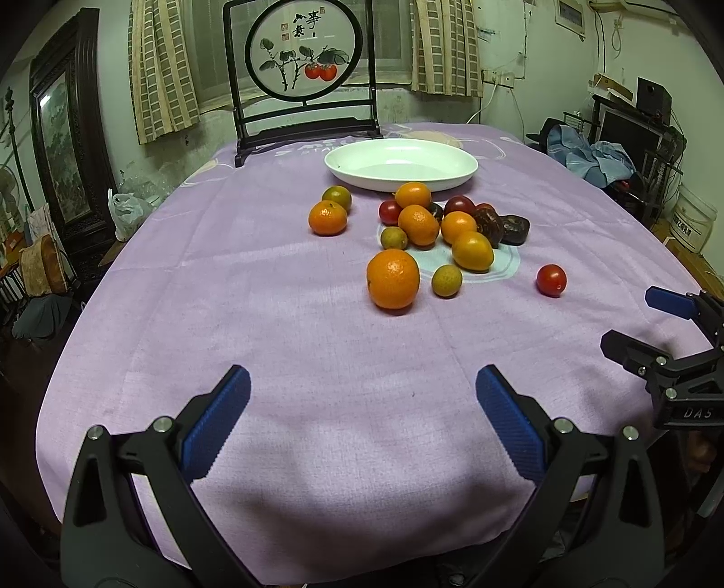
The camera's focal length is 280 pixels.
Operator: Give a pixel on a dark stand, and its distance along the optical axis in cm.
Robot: (306,67), 50.0 cm
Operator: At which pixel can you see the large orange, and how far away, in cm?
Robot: (392,278), 20.0 cm
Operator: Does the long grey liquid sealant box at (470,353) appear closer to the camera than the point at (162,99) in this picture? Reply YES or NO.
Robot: not in frame
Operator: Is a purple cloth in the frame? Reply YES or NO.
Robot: YES
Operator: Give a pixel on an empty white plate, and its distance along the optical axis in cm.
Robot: (400,163), 47.8 cm
